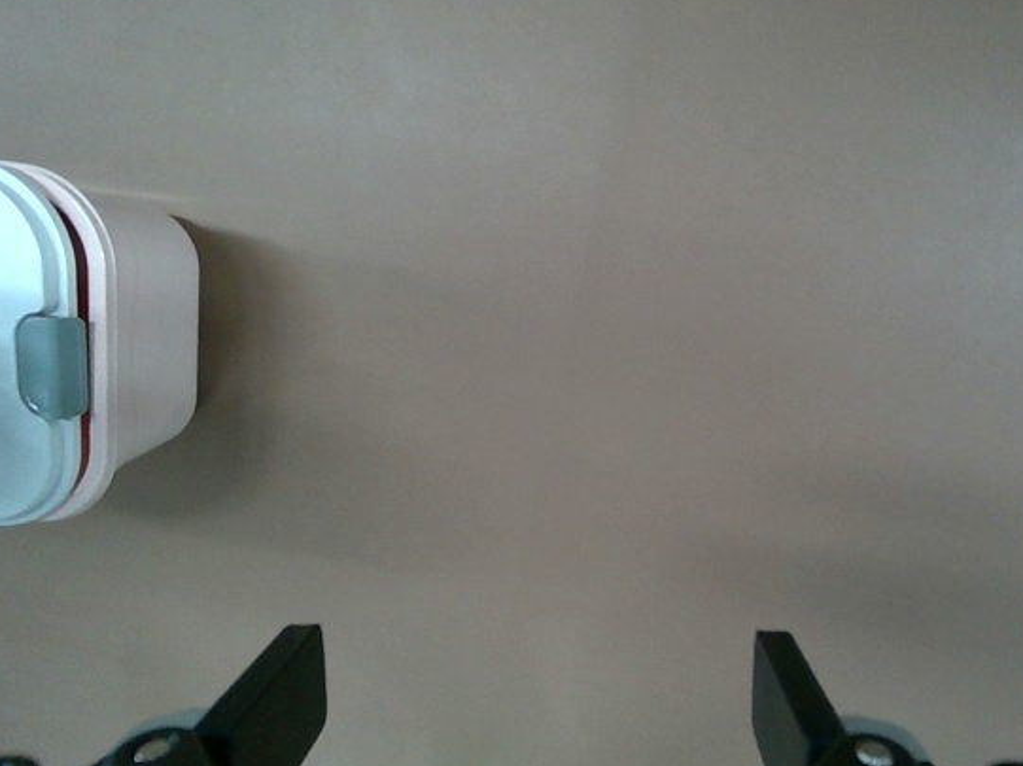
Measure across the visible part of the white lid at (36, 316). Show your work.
True span ≈ 20.6 cm
Edges: (36, 191), (36, 517)
Span in the image = 517 - 191 = 326 px
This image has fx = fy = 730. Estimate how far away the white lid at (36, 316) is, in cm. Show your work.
Distance = focal length · true span / span in the image = 730 · 20.6 / 326 = 46.1 cm
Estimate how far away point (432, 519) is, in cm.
61.7
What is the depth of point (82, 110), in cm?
58.0
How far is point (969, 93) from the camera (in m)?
0.52
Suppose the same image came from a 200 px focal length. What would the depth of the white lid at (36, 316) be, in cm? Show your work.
Distance = focal length · true span / span in the image = 200 · 20.6 / 326 = 12.6 cm
